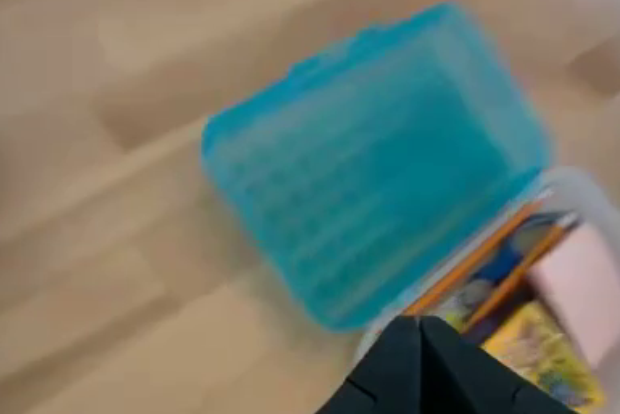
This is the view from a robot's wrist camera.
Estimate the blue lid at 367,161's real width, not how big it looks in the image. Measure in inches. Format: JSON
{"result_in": 5.9}
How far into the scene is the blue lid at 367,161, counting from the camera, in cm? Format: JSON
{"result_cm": 33.7}
